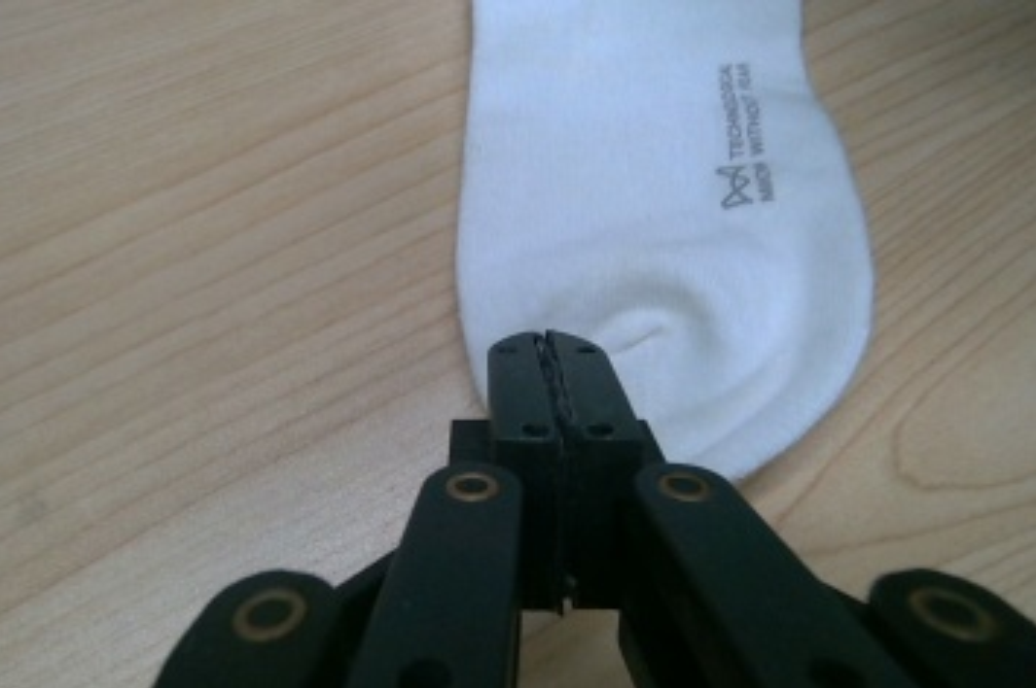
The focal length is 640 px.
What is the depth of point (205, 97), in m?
0.158
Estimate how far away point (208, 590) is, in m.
0.112
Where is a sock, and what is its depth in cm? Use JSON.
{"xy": [663, 228], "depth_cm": 11.7}
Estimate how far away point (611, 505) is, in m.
0.077
